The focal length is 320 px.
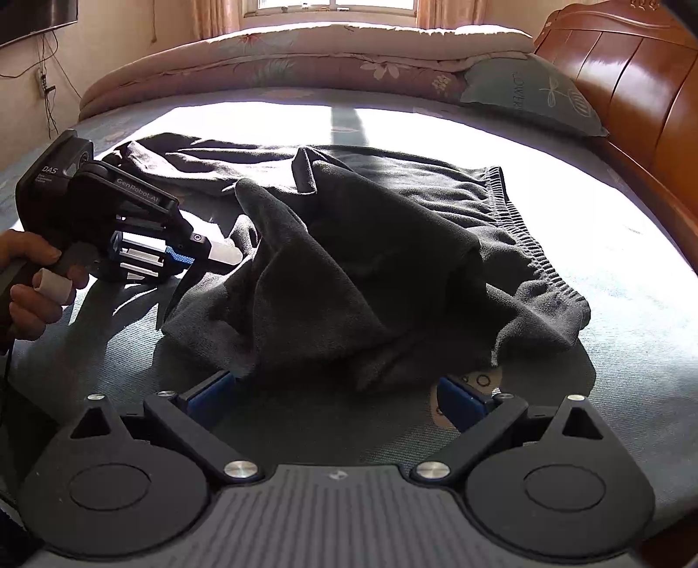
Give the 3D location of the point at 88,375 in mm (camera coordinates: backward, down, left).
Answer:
(-182, 53, 184)

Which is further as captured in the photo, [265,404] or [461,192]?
[461,192]

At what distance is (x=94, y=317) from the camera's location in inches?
8.52

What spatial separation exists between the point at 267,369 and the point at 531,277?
20.9 centimetres

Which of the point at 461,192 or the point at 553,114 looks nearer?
the point at 461,192

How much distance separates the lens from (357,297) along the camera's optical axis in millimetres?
183

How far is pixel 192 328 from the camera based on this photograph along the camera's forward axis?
0.180 metres

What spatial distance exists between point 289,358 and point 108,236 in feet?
0.465

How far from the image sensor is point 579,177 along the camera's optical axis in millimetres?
468

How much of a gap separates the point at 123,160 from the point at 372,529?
51.1 cm

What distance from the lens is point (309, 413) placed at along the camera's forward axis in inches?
6.96

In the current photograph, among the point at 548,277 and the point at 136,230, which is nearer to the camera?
the point at 136,230

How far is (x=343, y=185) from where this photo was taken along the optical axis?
227 mm

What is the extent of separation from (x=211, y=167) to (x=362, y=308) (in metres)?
0.339

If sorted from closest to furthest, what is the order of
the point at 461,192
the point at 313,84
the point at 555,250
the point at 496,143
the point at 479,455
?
the point at 479,455
the point at 555,250
the point at 461,192
the point at 496,143
the point at 313,84

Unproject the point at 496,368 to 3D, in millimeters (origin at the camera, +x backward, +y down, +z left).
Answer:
(-193, 44, -103)

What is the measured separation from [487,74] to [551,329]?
865 millimetres

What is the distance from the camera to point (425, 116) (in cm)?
62.5

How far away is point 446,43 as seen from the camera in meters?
0.706

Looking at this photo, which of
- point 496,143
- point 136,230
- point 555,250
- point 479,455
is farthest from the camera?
point 496,143

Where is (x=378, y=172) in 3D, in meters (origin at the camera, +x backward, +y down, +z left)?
(-0.368, -0.155, -0.046)

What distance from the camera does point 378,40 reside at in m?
0.743

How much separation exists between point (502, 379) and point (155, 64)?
4.740 ft
